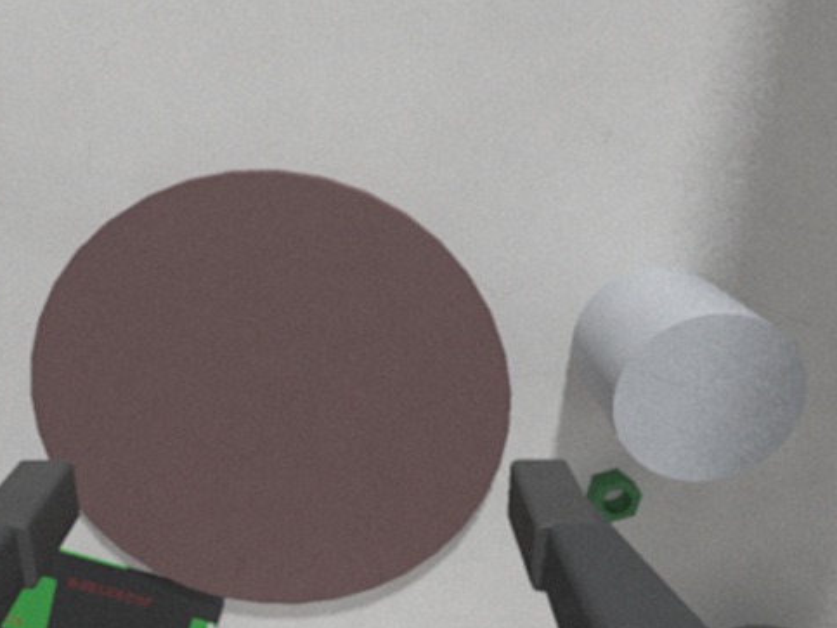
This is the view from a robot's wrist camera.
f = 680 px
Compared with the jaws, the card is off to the left.
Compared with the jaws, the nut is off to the right.
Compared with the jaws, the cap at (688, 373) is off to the right.
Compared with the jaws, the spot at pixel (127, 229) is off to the left.
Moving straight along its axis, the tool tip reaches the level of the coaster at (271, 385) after 3 cm.
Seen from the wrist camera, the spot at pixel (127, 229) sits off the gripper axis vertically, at 4 cm up.
